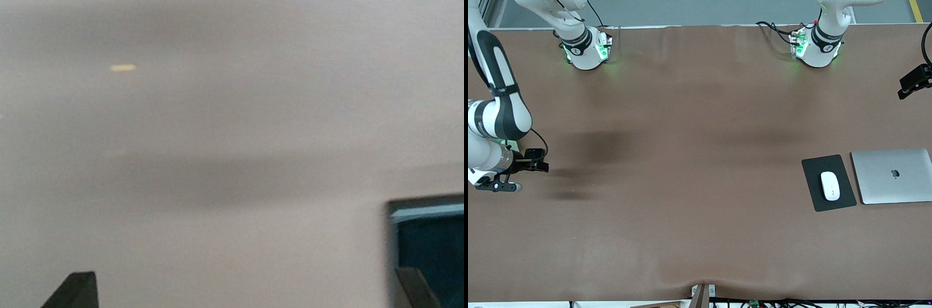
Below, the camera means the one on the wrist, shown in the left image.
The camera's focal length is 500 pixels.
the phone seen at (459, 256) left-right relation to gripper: right
